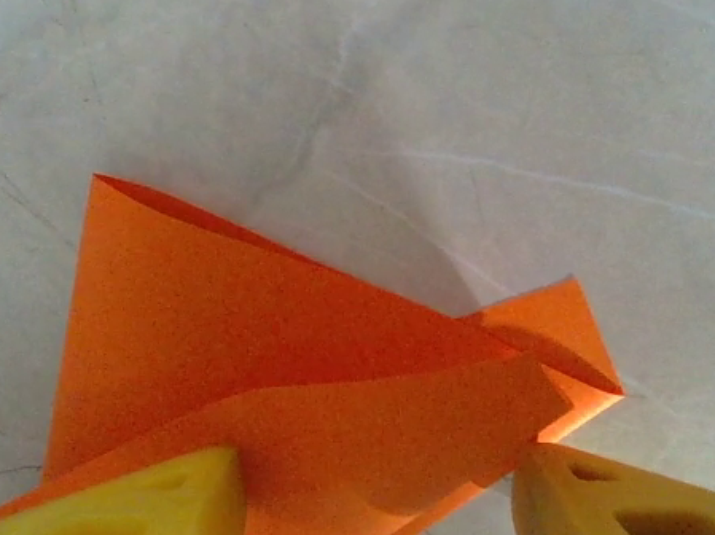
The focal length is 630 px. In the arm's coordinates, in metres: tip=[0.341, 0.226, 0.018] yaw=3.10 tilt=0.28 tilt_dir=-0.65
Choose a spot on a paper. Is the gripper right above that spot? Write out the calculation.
Paper: at (371, 410)
Spot straight below the gripper: (377, 480)
Error right in the picture: about -0.001 m
Error up in the picture: about 0.013 m
Picture right, in the arm's axes = (cos(yaw), sin(yaw)) = (cos(3.10), sin(3.10)) = (-0.999, 0.042)
Picture up, in the arm's axes = (-sin(yaw), cos(yaw)) = (-0.042, -0.999)
Move = error right * picture right + error up * picture up = -0.001 * (-0.999, 0.042) + 0.013 * (-0.042, -0.999) = (0.000, -0.013) m
Goal = tip + move = (0.341, 0.226) + (0.000, -0.013) = (0.341, 0.213) m
Length of the move = sqrt(0.000^2 + (-0.013)^2) = 0.013 m
Lined up (within 0.02 m)? 0.013 < 0.02, so yes
